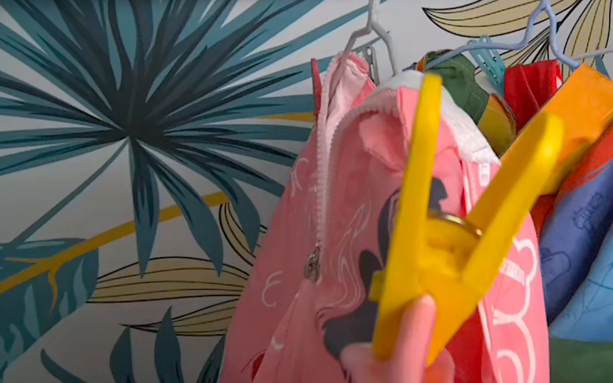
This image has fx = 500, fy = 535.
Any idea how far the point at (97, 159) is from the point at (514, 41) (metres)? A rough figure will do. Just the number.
0.52

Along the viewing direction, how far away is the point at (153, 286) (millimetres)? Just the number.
660

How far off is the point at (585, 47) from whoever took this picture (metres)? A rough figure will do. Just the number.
0.65

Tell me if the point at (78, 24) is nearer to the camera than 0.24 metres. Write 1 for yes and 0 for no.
0

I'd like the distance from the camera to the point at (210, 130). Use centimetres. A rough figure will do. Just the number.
59

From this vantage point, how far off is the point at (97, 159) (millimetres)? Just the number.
583

